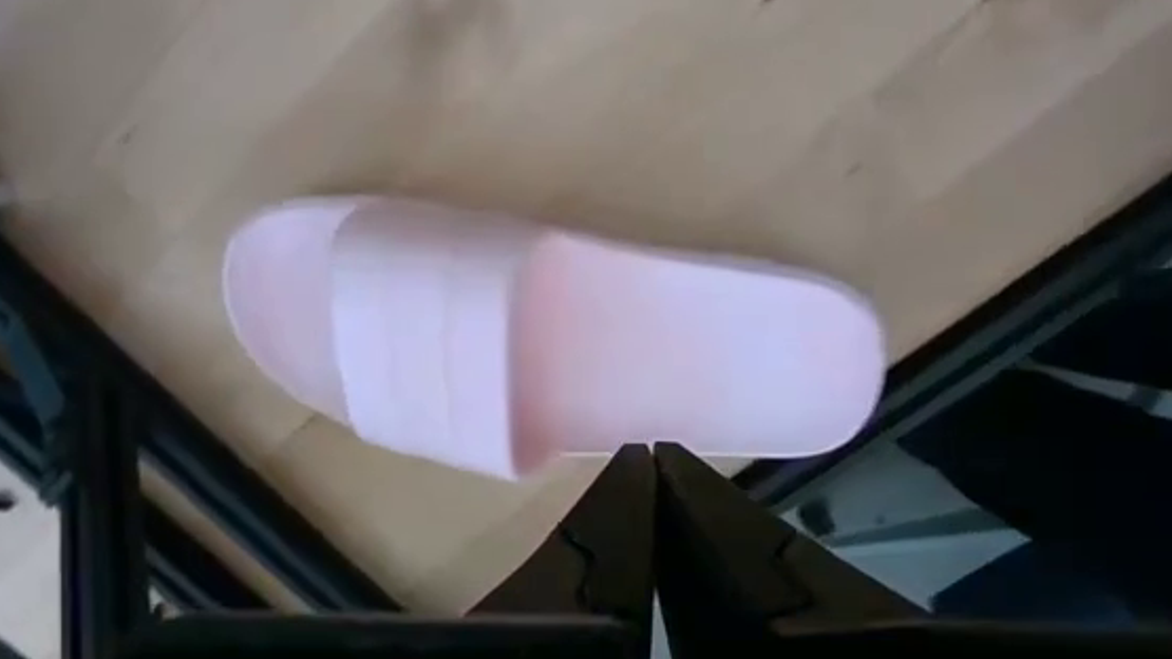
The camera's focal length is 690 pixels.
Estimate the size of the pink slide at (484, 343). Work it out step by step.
Real span ≈ 24.9 cm
Opposite edges: (227, 297), (869, 412)
Span in the image = √((869 − 227)² + (412 − 297)²) = 652 px
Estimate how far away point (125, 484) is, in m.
0.26
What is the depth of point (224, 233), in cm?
28.2
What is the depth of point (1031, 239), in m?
0.26
